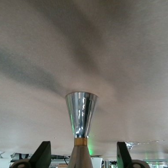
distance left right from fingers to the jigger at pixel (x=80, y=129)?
Left: 5 mm.
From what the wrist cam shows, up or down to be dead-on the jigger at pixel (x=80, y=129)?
Up.
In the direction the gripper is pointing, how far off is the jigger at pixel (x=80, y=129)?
24 mm.
